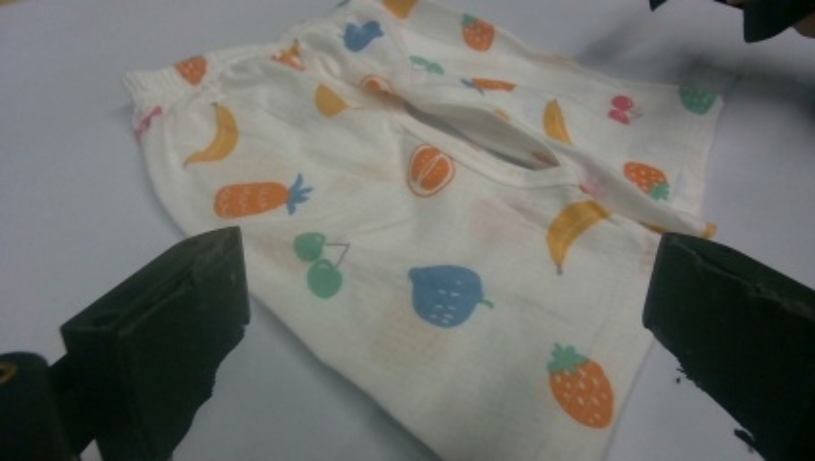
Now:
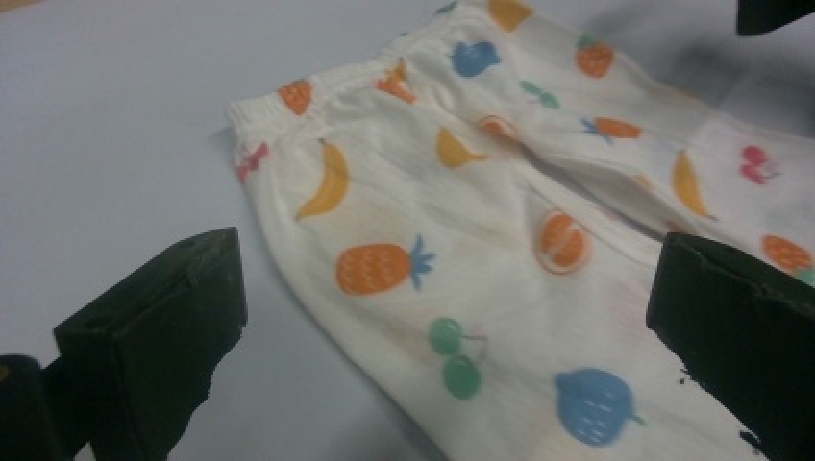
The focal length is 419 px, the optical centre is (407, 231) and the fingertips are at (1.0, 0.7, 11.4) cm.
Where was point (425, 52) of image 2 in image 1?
[317, 33]
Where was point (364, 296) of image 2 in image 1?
[237, 218]
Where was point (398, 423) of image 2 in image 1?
[265, 320]
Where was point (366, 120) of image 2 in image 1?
[256, 86]
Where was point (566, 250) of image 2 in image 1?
[431, 175]
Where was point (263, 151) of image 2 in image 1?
[156, 112]
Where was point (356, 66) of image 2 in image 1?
[253, 46]
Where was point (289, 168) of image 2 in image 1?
[182, 127]
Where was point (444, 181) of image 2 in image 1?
[325, 130]
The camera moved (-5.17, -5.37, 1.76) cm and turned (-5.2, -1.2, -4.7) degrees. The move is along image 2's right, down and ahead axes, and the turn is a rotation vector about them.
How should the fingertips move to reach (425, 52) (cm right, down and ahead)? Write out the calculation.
Match in image 1: (317, 33)
Lens distortion: small
Without the rotation = (317, 33) rotated by (5.2, 1.2, 4.7) degrees = (341, -22)
Parallax in x = 341 − 425 = -84 px
Pixels from centre = 341 − 407 = -66 px
Depth = (focal length × move right − pixels from centre × move ahead) ÷ parallax = (419 × (-5.17) − (-66) × 1.76) ÷ (-84) = (-2166.23 − (-116.16)) ÷ (-84) = -2050.07 ÷ (-84) = 24.4 cm
Right of the camera = (x − centre x) × depth ÷ focal length = (425 − 407) × 24.4 ÷ 419 = 1.0 cm
Down from the camera = (y − centre y) × depth ÷ focal length = (52 − 231) × 24.4 ÷ 419 = -10.4 cm
From the fingertips = (right, down, depth) − fingertips = (1.0, -10.4, 24.4) − (1.0, 0.7, 11.4) = (0.0, -11.1, 13.0) cm
Would closing now pinch that exact spot? no
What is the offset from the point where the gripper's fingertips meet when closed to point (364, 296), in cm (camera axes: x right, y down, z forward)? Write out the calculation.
Match in image 1: (237, 218)
Lens distortion: small
Without the rotation = (237, 218) rotated by (5.2, 1.2, 4.7) degrees = (249, 166)
Parallax in y = 166 − 296 = -130 px
Pixels from centre = 166 − 231 = -65 px
Depth = (focal length × move down − pixels from centre × move ahead) ÷ parallax = (419 × (-5.37) − (-65) × 1.76) ÷ (-130) = (-2250.03 − (-114.4)) ÷ (-130) = -2135.63 ÷ (-130) = 16.4 cm
Right of the camera = (x − centre x) × depth ÷ focal length = (364 − 407) × 16.4 ÷ 419 = -1.7 cm
Down from the camera = (y − centre y) × depth ÷ focal length = (296 − 231) × 16.4 ÷ 419 = 2.5 cm
From the fingertips = (right, down, depth) − fingertips = (-1.7, 2.5, 16.4) − (1.0, 0.7, 11.4) = (-2.7, 1.8, 5.0) cm
Would closing now pinch that exact spot? no
